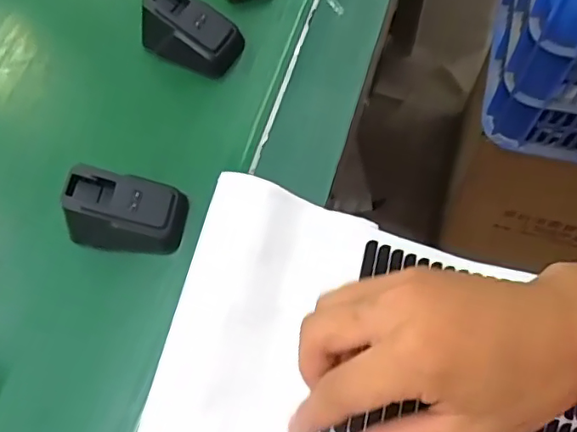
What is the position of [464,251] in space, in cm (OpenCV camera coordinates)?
(30.9, 6.3, 94.4)

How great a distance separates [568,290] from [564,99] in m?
0.463

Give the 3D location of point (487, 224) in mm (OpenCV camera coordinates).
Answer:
(335, 14, 907)

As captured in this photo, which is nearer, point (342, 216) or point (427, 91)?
point (342, 216)

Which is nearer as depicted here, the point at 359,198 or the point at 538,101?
the point at 538,101

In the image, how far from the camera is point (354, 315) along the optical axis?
0.237m

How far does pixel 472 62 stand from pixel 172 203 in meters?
1.132

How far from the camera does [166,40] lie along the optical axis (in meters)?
0.384

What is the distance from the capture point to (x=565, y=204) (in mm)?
817

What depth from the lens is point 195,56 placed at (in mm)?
385

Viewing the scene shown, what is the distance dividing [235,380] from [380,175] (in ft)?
2.917

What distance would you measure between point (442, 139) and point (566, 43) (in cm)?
61.7

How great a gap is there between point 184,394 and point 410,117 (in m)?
1.010

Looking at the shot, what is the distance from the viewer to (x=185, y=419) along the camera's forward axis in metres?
0.269

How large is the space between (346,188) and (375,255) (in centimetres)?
78.7

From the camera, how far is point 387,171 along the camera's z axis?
3.701 feet

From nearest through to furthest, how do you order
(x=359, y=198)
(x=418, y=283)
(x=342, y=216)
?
(x=418, y=283) < (x=342, y=216) < (x=359, y=198)

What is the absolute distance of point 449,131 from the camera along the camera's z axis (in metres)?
1.180

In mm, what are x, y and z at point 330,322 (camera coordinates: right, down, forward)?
(19, 48, 240)

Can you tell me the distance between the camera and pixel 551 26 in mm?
540

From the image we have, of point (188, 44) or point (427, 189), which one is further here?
point (427, 189)

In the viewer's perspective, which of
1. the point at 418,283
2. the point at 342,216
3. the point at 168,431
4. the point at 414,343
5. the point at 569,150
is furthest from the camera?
the point at 569,150

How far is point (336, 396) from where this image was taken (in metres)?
0.228
